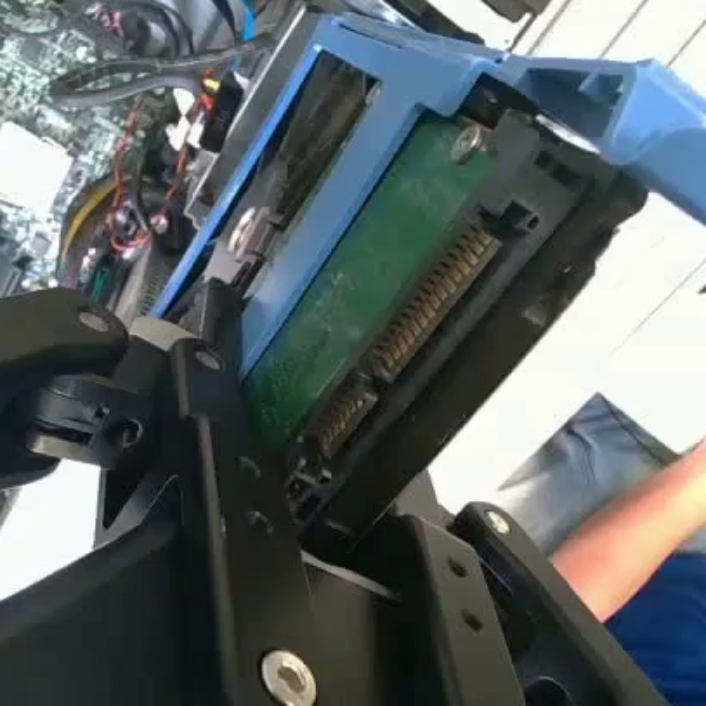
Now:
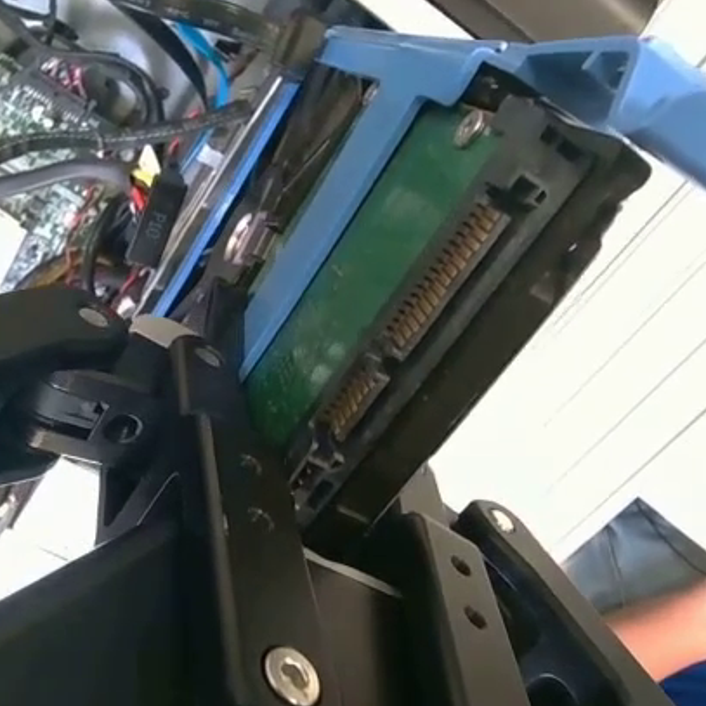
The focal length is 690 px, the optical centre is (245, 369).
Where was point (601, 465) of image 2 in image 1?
[569, 358]
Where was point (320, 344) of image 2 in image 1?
moved
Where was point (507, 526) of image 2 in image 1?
on the gripper
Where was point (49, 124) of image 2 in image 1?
[92, 61]
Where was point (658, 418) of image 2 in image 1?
[617, 314]
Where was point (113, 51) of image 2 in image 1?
out of view
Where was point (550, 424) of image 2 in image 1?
hidden
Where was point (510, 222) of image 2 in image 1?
moved
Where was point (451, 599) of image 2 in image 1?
on the gripper
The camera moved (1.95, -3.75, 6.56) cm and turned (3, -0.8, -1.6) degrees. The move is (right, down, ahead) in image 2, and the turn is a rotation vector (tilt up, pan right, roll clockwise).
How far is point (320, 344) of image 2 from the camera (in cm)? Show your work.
Same point in image 1: it moved, so can't triangulate
Depth ≈ 11.7 cm
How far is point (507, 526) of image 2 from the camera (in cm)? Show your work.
Same point in image 1: it moves with the camera, so can't triangulate
Depth ≈ 11.8 cm
